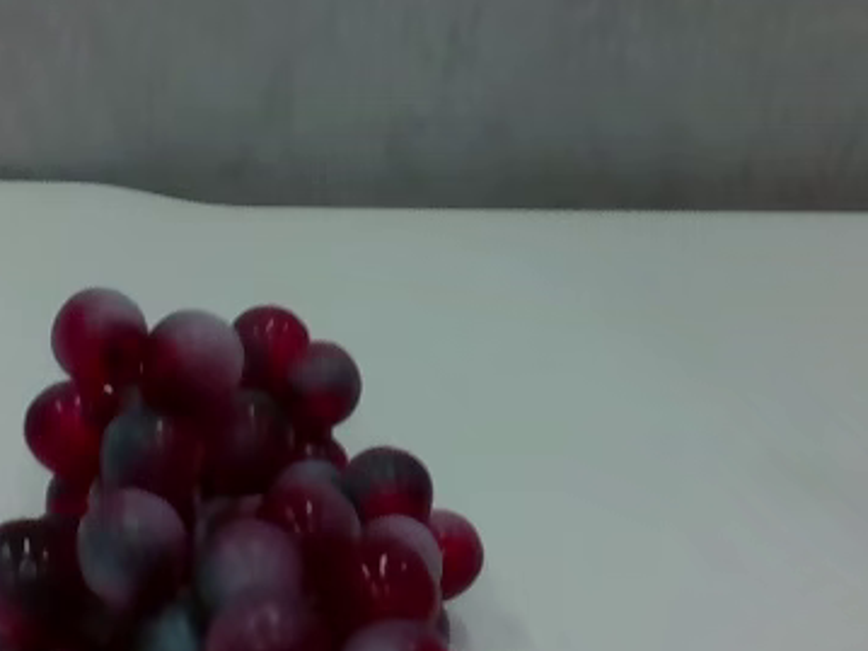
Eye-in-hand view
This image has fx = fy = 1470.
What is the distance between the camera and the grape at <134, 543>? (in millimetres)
Approximately 245 millimetres.
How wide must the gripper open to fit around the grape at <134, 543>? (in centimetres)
I'd put it at 1.8 centimetres.
